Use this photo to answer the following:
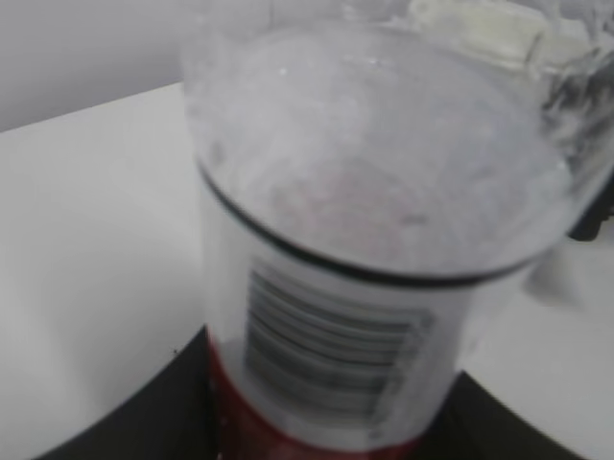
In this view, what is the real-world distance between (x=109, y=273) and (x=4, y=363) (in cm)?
5.4

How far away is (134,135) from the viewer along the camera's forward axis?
0.316 m

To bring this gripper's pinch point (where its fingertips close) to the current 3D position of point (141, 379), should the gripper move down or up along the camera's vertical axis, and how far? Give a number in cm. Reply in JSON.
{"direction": "down", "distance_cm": 3.0}

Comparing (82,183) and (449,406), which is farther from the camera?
(82,183)

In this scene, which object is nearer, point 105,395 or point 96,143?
point 105,395

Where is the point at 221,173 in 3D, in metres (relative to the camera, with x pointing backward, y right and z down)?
(-0.261, -0.048, -0.022)

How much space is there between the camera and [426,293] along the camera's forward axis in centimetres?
21.7

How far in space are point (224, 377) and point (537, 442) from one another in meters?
0.052

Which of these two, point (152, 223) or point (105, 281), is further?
point (152, 223)

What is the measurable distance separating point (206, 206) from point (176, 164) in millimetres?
56

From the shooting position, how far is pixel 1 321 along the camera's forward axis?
191 mm

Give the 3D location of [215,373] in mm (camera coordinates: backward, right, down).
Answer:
(-88, -17, 30)

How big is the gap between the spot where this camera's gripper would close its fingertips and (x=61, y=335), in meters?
0.121

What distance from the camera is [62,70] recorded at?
1.094 feet

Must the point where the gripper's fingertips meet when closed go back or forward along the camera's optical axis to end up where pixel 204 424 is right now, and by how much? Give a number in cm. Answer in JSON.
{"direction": "back", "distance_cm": 4.8}

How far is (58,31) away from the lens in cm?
31.8

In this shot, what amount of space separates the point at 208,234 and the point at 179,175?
64 millimetres

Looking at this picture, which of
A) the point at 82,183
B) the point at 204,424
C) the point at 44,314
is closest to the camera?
the point at 204,424

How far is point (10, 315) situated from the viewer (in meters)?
0.194

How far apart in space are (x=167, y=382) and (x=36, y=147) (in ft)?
0.870

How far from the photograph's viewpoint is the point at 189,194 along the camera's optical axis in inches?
10.62

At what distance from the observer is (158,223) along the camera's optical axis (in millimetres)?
247

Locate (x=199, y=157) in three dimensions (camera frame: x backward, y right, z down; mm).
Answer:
(-284, -65, -34)

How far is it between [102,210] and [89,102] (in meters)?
0.148

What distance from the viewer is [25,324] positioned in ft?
0.627

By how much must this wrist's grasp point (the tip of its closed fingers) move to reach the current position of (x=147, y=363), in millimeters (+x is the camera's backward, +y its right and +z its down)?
(-61, -63, 26)

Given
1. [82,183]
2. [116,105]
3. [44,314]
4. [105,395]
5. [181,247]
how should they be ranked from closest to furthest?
[105,395]
[44,314]
[181,247]
[82,183]
[116,105]
